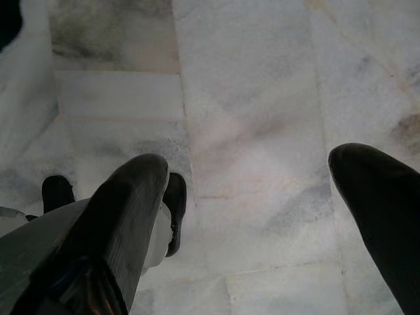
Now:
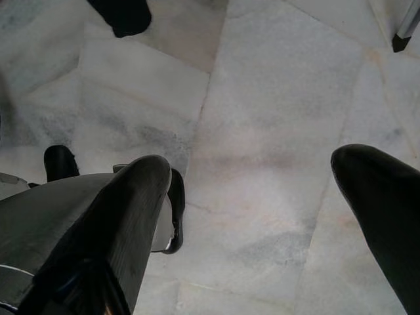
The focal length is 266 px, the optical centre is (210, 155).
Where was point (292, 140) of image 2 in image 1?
[275, 103]
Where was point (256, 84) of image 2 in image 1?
[224, 67]
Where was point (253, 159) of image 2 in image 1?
[247, 133]
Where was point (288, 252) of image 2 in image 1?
[314, 207]
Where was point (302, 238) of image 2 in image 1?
[322, 189]
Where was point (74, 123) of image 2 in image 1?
[74, 164]
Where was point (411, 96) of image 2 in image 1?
[364, 25]
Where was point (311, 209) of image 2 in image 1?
[318, 159]
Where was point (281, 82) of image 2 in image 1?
[244, 57]
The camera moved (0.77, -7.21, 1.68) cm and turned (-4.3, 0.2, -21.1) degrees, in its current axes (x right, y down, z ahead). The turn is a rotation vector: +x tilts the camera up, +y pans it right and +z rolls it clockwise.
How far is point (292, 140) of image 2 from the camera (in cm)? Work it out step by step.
Match in image 1: (275, 103)
Lens distortion: small
Without the rotation = (275, 103) rotated by (4.3, -0.2, 21.1) degrees = (293, 110)
Disparity in y = 110 - 140 = -30 px
Pixels from centre = 110 - 155 = -45 px
Depth = (focal length * move down - pixels from centre * move ahead) / disparity = (266 * (-7.21) - (-45) * 1.68) / (-30) = (-1917.86 - (-75.6)) / (-30) = -1842.26 / (-30) = 61.4 cm
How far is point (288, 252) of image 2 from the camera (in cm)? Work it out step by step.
Match in image 1: (314, 207)
Lens distortion: small
Without the rotation = (314, 207) rotated by (4.3, -0.2, 21.1) degrees = (290, 220)
Disparity in y = 220 - 252 = -32 px
Pixels from centre = 220 - 155 = 65 px
Depth = (focal length * move down - pixels from centre * move ahead) / disparity = (266 * (-7.21) - 65 * 1.68) / (-32) = (-1917.86 - 109.2) / (-32) = -2027.06 / (-32) = 63.3 cm
